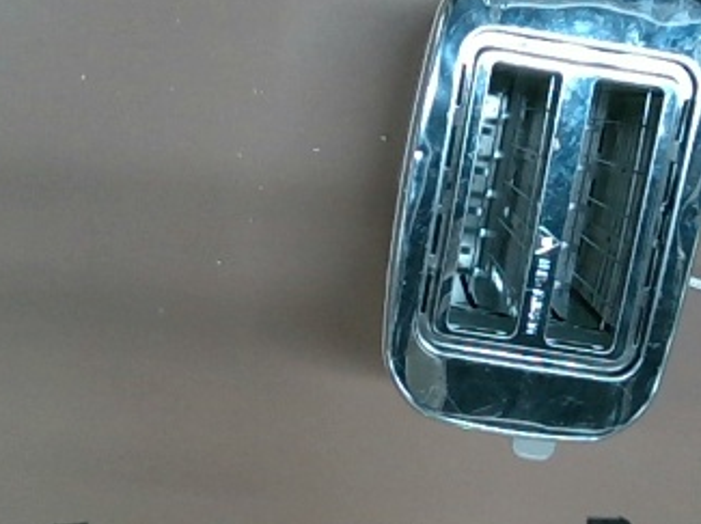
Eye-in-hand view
Where in the image can you see a toaster? Format: JSON
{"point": [555, 242]}
how far between the surface at (406, 87) and the surface at (74, 421)
(Unit: m) Format: JSON
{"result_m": 0.353}
Report the depth value at the surface at (699, 473). (Unit: m) Format: JSON
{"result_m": 0.628}
